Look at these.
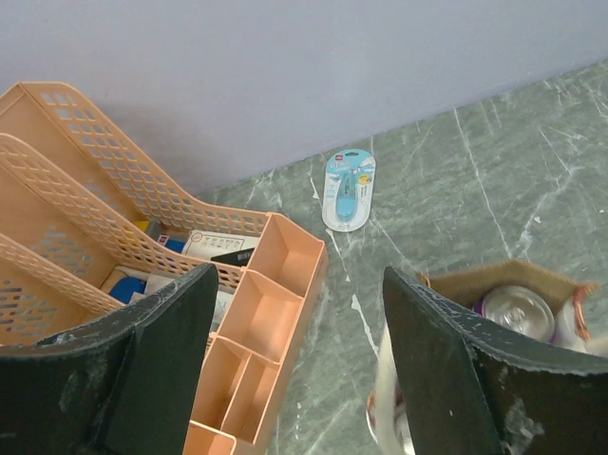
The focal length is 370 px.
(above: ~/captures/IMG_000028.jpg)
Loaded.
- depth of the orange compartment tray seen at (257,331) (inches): 17
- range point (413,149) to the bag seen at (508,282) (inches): 13
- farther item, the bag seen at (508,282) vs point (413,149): point (413,149)
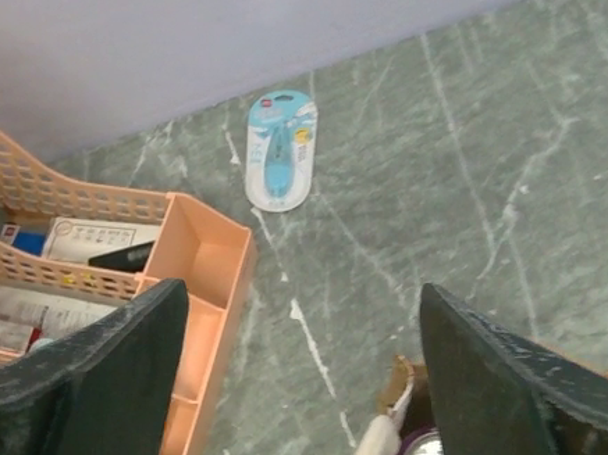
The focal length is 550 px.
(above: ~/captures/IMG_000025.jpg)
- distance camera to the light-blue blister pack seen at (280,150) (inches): 24
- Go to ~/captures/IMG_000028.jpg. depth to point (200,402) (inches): 14
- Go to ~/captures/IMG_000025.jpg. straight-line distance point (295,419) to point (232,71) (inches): 15
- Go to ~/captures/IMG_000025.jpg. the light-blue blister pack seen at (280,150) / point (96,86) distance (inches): 8
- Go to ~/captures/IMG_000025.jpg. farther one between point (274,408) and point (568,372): point (274,408)
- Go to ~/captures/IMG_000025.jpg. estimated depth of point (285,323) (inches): 20
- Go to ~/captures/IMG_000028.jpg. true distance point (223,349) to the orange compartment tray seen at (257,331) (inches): 2
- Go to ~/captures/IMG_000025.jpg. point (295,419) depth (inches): 18
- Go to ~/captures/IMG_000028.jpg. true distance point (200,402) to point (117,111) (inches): 15
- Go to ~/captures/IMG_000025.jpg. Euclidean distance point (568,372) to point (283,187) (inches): 19
